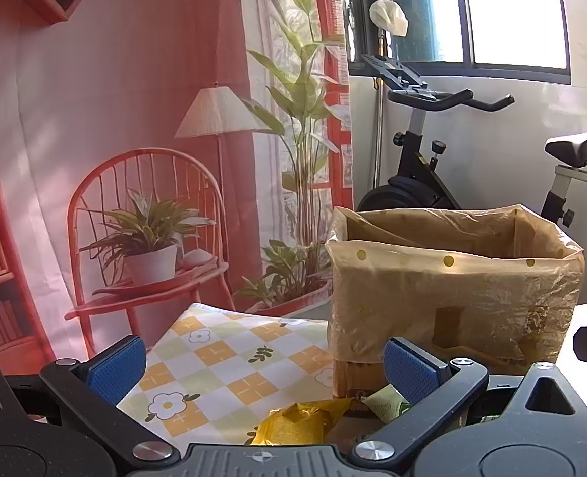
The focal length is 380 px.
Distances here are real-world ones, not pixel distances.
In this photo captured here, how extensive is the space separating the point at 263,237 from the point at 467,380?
3.318 ft

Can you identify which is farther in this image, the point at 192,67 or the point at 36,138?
the point at 192,67

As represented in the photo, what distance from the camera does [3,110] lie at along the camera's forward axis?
569mm

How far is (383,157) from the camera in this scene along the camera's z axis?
5.612 ft

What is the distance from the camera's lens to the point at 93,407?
0.226 feet

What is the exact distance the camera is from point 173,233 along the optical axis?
90.0 centimetres

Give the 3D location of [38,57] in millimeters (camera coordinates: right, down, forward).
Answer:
(-520, -386, 587)

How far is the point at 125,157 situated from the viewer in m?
0.776

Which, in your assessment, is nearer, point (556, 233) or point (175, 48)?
point (556, 233)

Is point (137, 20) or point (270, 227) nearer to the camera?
point (137, 20)

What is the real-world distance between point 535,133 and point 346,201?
2.511 ft

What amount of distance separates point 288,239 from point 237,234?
183 millimetres

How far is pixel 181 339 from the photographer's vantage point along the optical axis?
0.623 m

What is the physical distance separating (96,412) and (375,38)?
6.389 feet

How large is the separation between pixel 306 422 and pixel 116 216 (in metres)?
0.658

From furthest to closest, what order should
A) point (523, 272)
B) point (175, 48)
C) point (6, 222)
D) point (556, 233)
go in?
point (175, 48) > point (6, 222) > point (556, 233) > point (523, 272)

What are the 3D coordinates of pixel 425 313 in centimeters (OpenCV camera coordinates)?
(13.8, 7.6, 37.0)

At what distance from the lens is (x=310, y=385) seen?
0.506 metres

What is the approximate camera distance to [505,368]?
371mm

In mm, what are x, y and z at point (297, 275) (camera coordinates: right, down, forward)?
(11, 119, 1201)

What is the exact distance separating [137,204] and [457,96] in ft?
2.889

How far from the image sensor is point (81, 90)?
66.9 cm

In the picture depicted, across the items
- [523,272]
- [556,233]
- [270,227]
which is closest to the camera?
[523,272]
